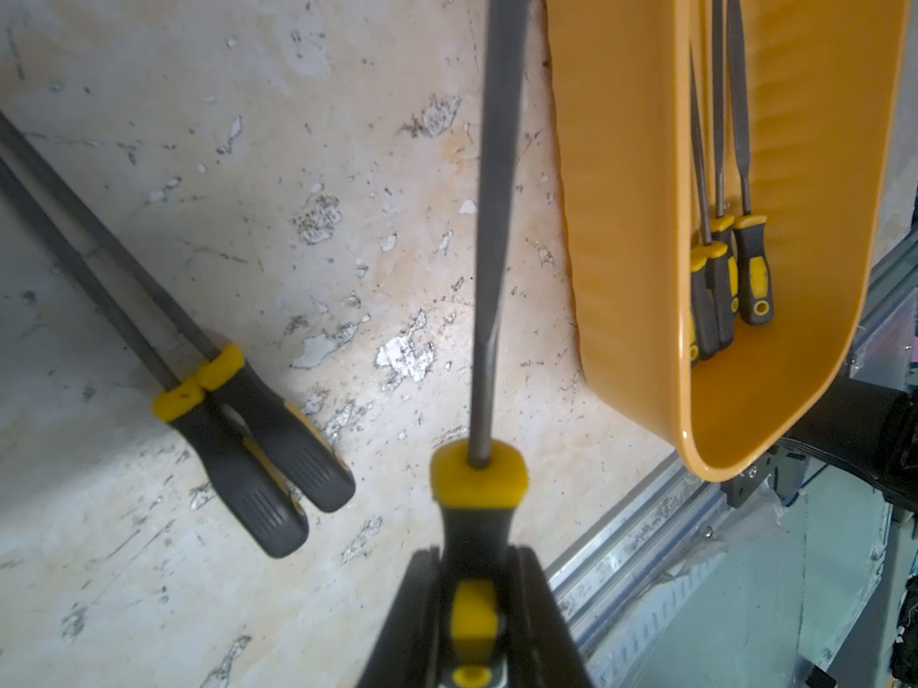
Operator: Compute the real length of the black-and-yellow handle at (292, 442). A rough figure will do.
Robot: 58 millimetres
Operator: What distance is the black-and-yellow handle at (292, 442) from the camera at? A rough figure will do.
Robot: 127 millimetres
